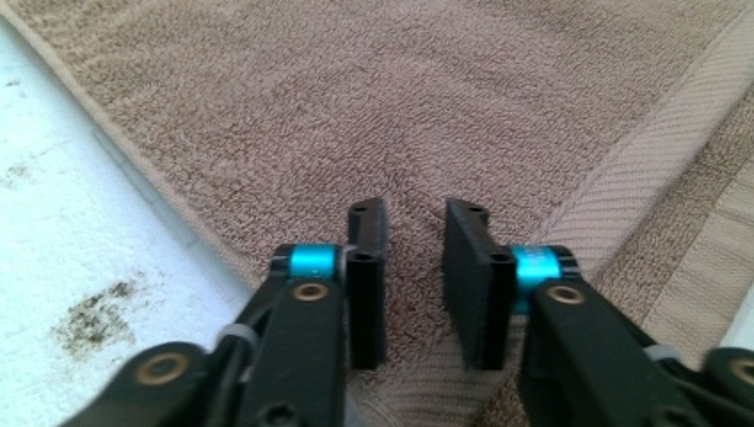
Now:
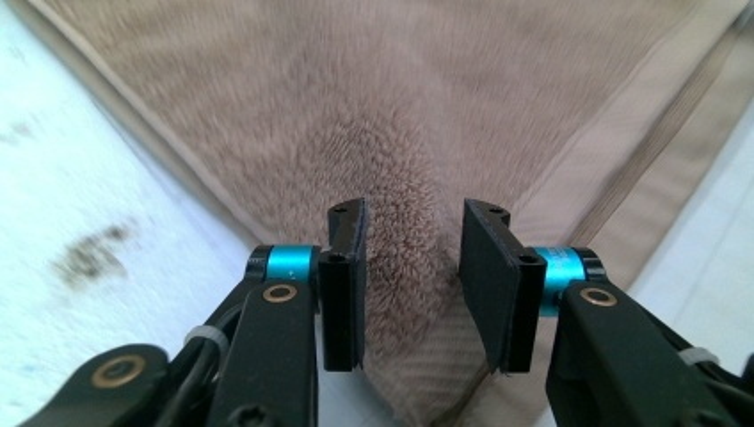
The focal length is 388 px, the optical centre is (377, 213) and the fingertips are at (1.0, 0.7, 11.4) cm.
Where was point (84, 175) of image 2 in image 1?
[86, 221]
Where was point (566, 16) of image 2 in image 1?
[608, 8]
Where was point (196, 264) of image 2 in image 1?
[211, 323]
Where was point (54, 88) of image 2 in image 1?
[52, 121]
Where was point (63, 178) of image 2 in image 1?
[63, 226]
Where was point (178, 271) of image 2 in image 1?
[191, 332]
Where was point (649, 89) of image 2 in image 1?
[708, 92]
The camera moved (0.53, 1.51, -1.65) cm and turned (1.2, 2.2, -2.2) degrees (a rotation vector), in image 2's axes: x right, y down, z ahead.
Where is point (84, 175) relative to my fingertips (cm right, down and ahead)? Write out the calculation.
In image 1: (86, 221)
Lens distortion: small
Corrected for the turn = (86, 221) rotated by (-1.2, -2.2, 2.2) degrees = (62, 218)
Parallax in y = 218 - 175 = 43 px
Pixels from centre = 218 - 213 = 5 px
Depth = (focal length × move down - pixels from centre × move ahead) / parallax = (388 × 1.51 - 5 × (-1.65)) / 43 = (585.88 - (-8.25)) / 43 = 594.13 / 43 = 13.8 cm
Right of the camera ≈ -10.6 cm
Down from the camera ≈ -1.4 cm
Offset = (right, down, depth) - fingertips = (-10.6, -1.4, 13.8) - (1.0, 0.7, 11.4) = (-11.6, -2.1, 2.4) cm
Between the fingers? no
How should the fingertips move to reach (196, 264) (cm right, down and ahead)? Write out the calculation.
In image 1: (211, 323)
Lens distortion: small
Corrected for the turn = (211, 323) rotated by (-1.2, -2.2, 2.2) degrees = (188, 327)
Parallax in y = 327 - 264 = 63 px
Pixels from centre = 327 - 213 = 114 px
Depth = (focal length × move down - pixels from centre × move ahead) / parallax = (388 × 1.51 - 114 × (-1.65)) / 63 = (585.88 - (-188.1)) / 63 = 773.98 / 63 = 12.3 cm
Right of the camera = (x - centre x) × depth / focal length = (196 - 377) × 12.3 / 388 = -5.7 cm
Down from the camera = (y - centre y) × depth / focal length = (264 - 213) × 12.3 / 388 = 1.6 cm
Offset = (right, down, depth) - fingertips = (-5.7, 1.6, 12.3) - (1.0, 0.7, 11.4) = (-6.7, 0.9, 0.9) cm
Between the fingers? no
